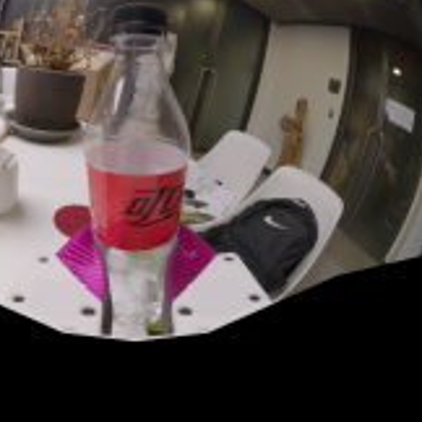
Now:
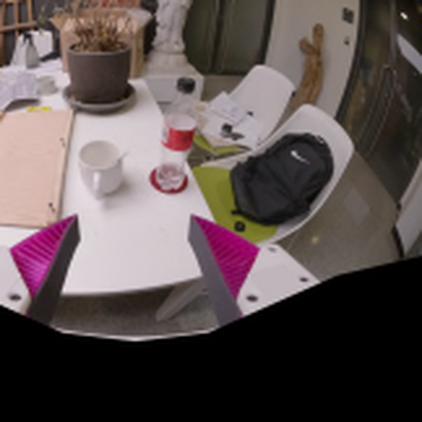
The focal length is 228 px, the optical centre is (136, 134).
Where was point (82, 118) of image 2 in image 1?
[12, 140]
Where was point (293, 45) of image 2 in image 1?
[273, 123]
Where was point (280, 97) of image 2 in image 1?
[254, 163]
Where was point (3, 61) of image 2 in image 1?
out of view
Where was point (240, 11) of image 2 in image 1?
[223, 87]
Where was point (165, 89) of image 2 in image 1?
hidden
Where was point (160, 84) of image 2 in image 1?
hidden
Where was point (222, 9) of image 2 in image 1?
[205, 83]
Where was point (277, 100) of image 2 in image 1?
[250, 166]
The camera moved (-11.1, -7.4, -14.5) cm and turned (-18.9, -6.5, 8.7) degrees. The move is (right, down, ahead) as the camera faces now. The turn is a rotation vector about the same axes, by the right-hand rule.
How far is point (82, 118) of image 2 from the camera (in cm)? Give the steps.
Match in image 1: (12, 140)
Lens distortion: too large to triangulate
Estimated depth ≈ 72.9 cm
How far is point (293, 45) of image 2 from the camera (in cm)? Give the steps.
Match in image 1: (273, 123)
Lens distortion: too large to triangulate
Estimated depth ≈ 286.4 cm
